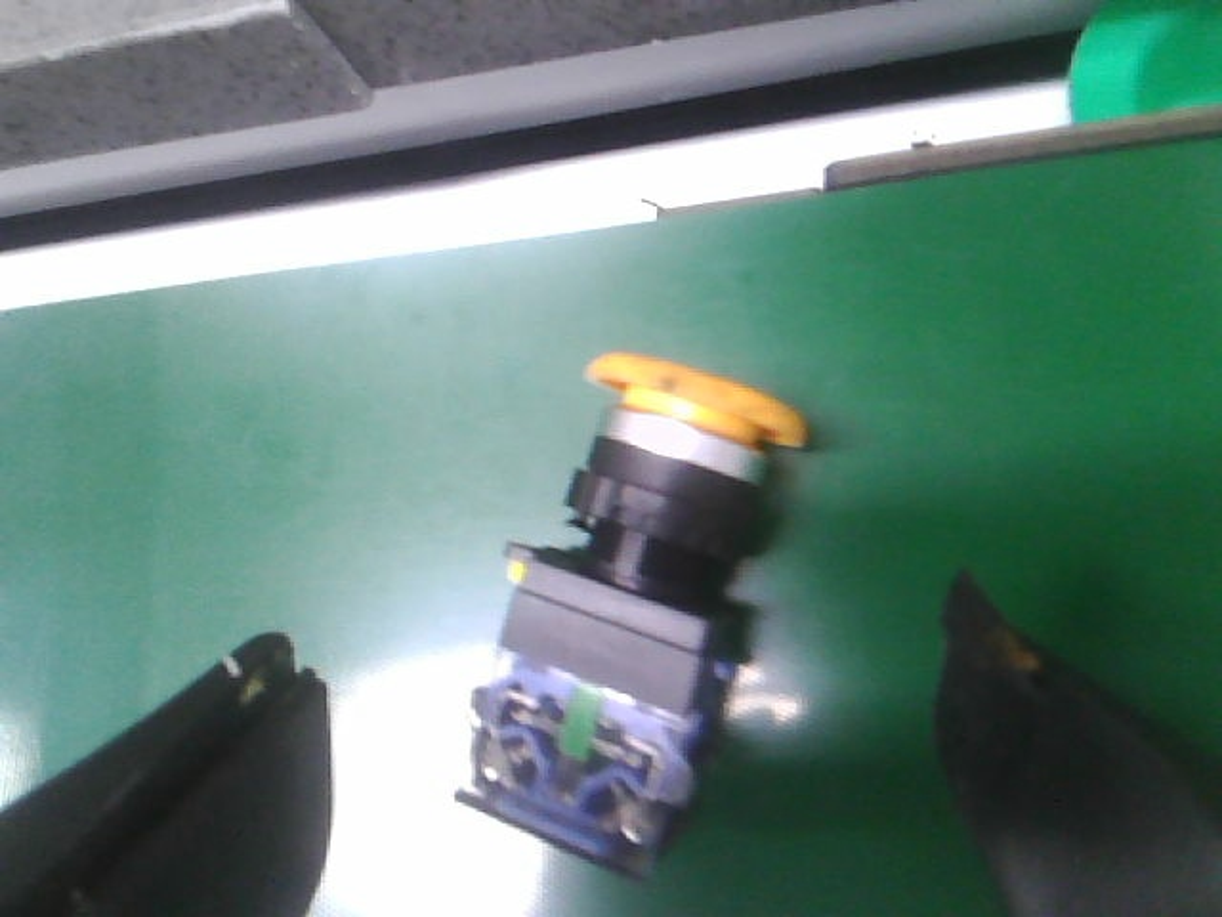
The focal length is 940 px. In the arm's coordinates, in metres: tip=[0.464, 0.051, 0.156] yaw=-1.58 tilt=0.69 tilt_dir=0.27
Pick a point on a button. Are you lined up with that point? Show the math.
Button: at (640, 612)
Going straight down, the gripper lands at: (659, 697)
Offset right in the image: about -0.002 m
Offset up in the image: about 0.012 m
Image right, in the arm's axes = (cos(yaw), sin(yaw)) = (cos(-1.58), sin(-1.58)) = (-0.009, -1.000)
Image up, in the arm's axes = (-sin(yaw), cos(yaw)) = (1.000, -0.009)
Move = offset right * image right + offset up * image up = -0.002 * (-0.009, -1.000) + 0.012 * (1.000, -0.009) = (0.012, 0.002) m
New position = tip + move = (0.464, 0.051) + (0.012, 0.002) = (0.476, 0.053) m
Distance to move = sqrt(0.012^2 + 0.002^2) = 0.012 m
Lined up (within 0.02 m)? 0.012 < 0.02, so yes
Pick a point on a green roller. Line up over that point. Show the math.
Green roller: at (1146, 58)
Going straight down, the gripper lands at: (659, 697)
Offset right in the image: about 0.102 m
Offset up in the image: about 0.132 m
Image right, in the arm's axes = (cos(yaw), sin(yaw)) = (cos(-1.58), sin(-1.58)) = (-0.009, -1.000)
Image up, in the arm's axes = (-sin(yaw), cos(yaw)) = (1.000, -0.009)
Move = offset right * image right + offset up * image up = 0.102 * (-0.009, -1.000) + 0.132 * (1.000, -0.009) = (0.131, -0.103) m
New position = tip + move = (0.464, 0.051) + (0.131, -0.103) = (0.595, -0.052) m
Distance to move = sqrt(0.131^2 + (-0.103)^2) = 0.167 m
Lined up already (within 0.02 m)? 0.167 >= 0.02, so no
